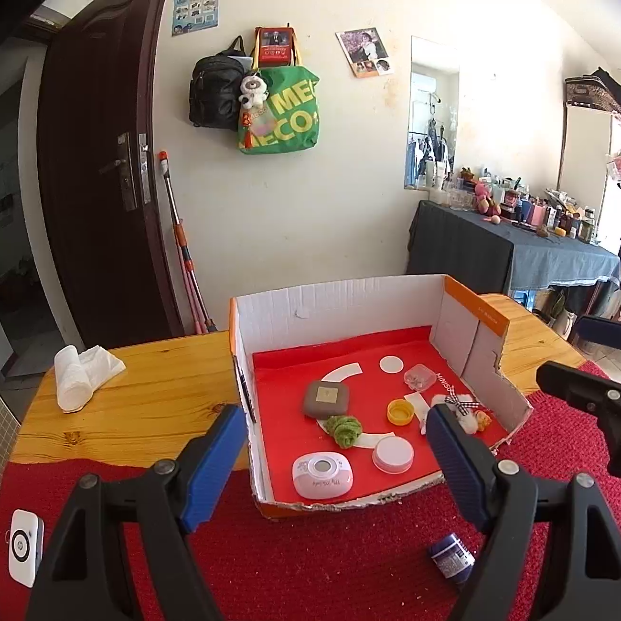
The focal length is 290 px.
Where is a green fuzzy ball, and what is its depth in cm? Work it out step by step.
Position in the image: (344, 428)
Edge pixels: (333, 438), (356, 418)
Size in the image = sqrt((356 - 333)^2 + (438 - 418)^2) = 30 px
Physical size ≈ 3.0 cm
Depth = focal length * physical size / size in the image = 290 * 3.0 / 30 = 29.0 cm
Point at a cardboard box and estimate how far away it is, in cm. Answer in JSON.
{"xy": [468, 330], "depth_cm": 34.2}
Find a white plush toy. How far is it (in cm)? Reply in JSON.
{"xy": [253, 89], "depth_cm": 73.9}
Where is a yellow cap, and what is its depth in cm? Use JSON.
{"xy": [400, 410], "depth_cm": 31.4}
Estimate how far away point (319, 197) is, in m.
1.24
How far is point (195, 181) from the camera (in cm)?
103.6
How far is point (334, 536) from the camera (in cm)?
20.3
